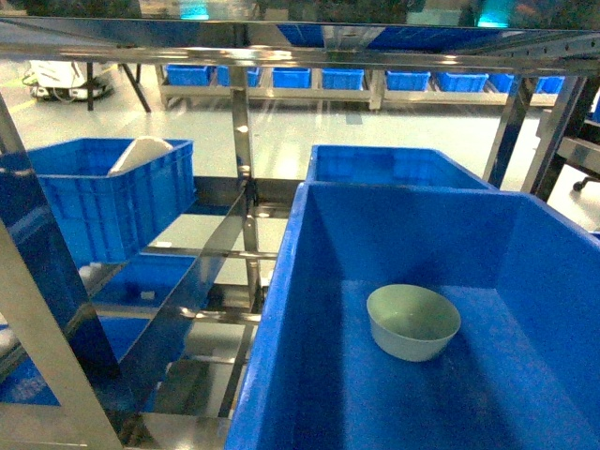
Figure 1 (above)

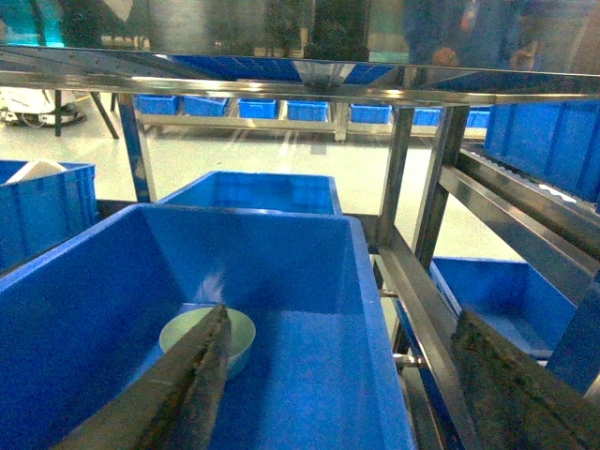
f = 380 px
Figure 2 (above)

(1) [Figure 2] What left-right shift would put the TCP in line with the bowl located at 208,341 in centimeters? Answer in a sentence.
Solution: My estimate is 3.0 centimeters left.
